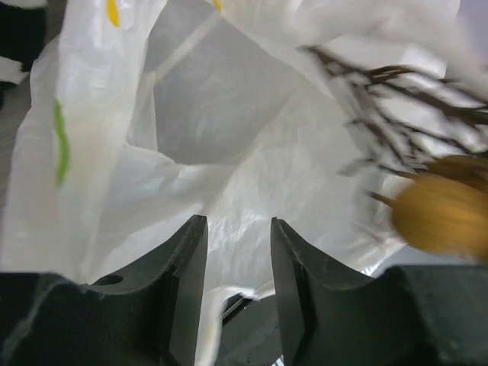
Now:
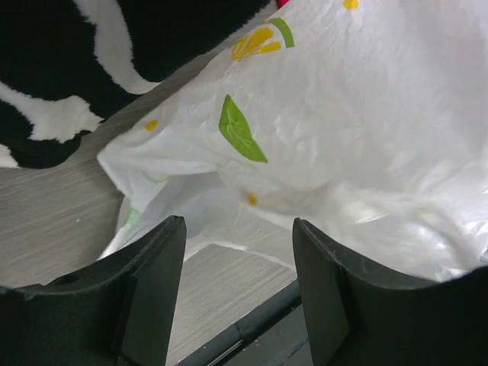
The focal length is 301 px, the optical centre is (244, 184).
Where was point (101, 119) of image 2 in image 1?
[18, 63]
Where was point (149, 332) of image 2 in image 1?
on the gripper
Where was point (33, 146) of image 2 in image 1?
out of view
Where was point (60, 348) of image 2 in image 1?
on the gripper
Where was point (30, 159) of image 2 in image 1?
out of view
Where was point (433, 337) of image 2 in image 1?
on the gripper
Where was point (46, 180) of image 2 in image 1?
out of view
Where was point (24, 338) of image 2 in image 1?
on the gripper
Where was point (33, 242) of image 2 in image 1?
out of view
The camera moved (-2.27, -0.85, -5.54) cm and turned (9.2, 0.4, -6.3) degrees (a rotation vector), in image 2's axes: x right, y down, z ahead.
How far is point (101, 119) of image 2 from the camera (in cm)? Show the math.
In image 1: (18, 63)
Lens distortion: small
Without the rotation = (18, 63) rotated by (-9.2, -0.4, 6.3) degrees = (39, 93)
Parallax in x = 39 - 101 = -62 px
Pixels from centre = 39 - 244 = -205 px
Depth = (focal length * move right - pixels from centre * move ahead) / parallax = (301 * (-2.27) - (-205) * (-5.54)) / (-62) = (-683.27 - 1135.7) / (-62) = -1818.97 / (-62) = 29.3 cm
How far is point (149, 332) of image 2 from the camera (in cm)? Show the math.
In image 1: it moves with the camera, so can't triangulate
Depth: about 9.4 cm
